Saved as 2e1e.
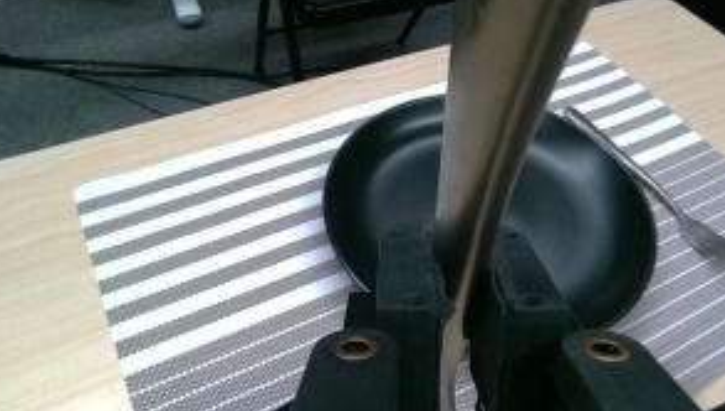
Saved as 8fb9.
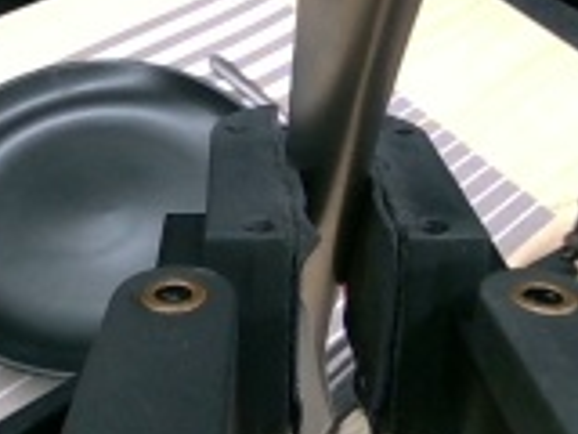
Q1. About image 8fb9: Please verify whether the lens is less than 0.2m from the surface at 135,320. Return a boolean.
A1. True

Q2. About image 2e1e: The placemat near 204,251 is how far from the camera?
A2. The placemat near 204,251 sits about 0.344m away.

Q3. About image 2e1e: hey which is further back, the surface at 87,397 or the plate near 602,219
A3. My answer is the plate near 602,219.

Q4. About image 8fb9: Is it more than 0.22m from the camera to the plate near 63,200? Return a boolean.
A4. True

